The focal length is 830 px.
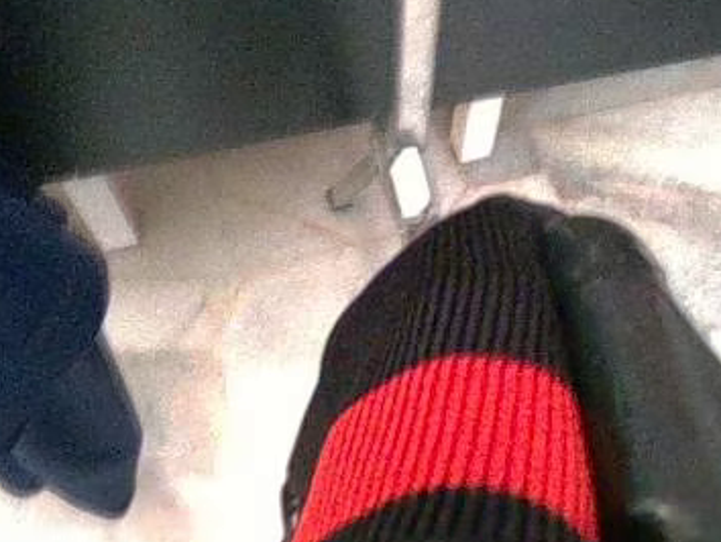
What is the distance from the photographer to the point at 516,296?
0.07 m

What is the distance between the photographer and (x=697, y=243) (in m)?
0.86

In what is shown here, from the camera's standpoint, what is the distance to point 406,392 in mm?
62

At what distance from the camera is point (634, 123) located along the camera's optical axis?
943mm

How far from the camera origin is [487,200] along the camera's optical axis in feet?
0.28

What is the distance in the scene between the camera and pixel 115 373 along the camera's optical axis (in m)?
0.52

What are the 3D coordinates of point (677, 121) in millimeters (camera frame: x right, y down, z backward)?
(369, -173, -942)

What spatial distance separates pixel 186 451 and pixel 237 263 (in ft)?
0.67

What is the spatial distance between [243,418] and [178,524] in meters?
0.11

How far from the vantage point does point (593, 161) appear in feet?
3.02

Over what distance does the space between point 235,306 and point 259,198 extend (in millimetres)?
130

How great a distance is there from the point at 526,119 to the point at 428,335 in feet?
3.03

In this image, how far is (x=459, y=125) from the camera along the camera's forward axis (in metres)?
0.86

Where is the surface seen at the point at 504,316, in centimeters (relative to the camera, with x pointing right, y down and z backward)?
(1.2, 0.4, -6.5)

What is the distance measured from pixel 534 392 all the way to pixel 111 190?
0.80 metres

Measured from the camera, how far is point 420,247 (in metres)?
0.08

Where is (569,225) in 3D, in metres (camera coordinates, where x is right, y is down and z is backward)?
(0.020, -0.004, -0.079)
